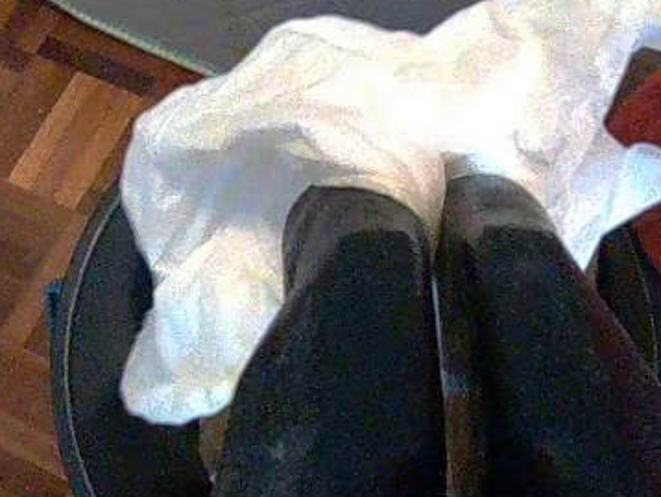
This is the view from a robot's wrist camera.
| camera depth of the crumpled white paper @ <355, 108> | 10.5 centimeters. |
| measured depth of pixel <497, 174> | 9.9 centimeters. |
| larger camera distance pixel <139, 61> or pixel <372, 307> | Pixel <139, 61>. |
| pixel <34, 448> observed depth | 64.8 centimeters. |
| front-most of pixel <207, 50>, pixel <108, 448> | Pixel <108, 448>. |
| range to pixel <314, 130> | 9.9 centimeters. |
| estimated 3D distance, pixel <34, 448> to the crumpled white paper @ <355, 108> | 62.1 centimeters. |
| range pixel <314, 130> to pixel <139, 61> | 68.4 centimeters. |
